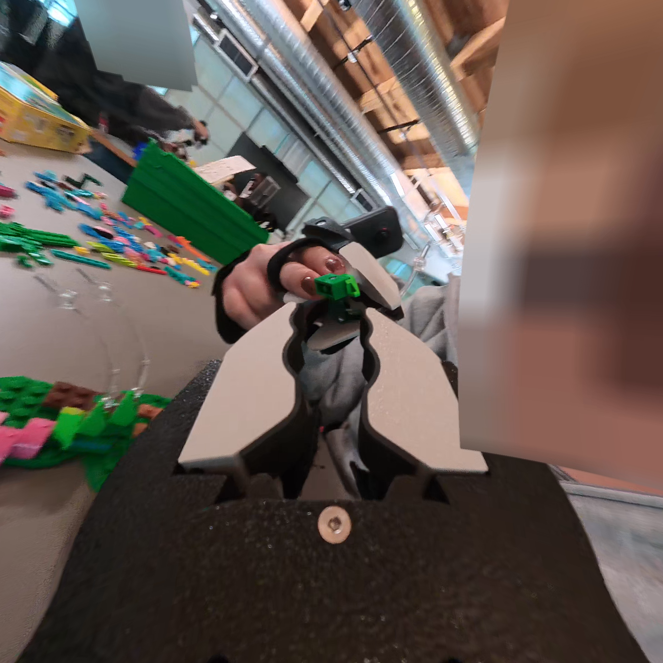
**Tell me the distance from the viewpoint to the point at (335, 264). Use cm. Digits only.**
16.7

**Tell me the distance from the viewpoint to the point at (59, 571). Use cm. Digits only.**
10.0

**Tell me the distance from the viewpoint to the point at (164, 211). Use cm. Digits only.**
57.2

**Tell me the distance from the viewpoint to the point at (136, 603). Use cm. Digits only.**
4.1

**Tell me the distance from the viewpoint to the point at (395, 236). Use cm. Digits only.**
26.9

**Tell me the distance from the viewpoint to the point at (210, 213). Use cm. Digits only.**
60.3

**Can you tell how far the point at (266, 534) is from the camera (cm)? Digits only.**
4.8

